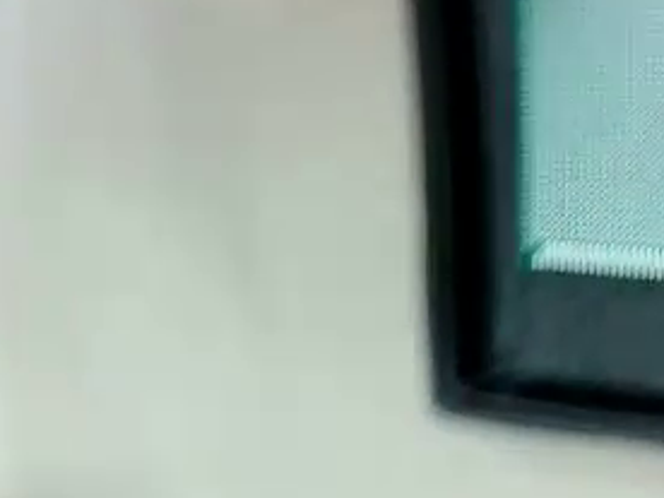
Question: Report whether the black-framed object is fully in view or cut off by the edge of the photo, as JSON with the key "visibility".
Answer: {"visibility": "cut off"}

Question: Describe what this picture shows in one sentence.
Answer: A blurry close-up shows the corner of a black-framed object with a pale teal, finely textured panel inside it, resting against a plain, pale surface.

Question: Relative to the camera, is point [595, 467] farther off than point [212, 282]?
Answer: No.

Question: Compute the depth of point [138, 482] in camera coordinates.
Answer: Approx. 449 mm.

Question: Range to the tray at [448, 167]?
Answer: Approx. 292 mm.

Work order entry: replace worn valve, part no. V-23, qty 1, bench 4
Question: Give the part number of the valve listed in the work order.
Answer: V-23

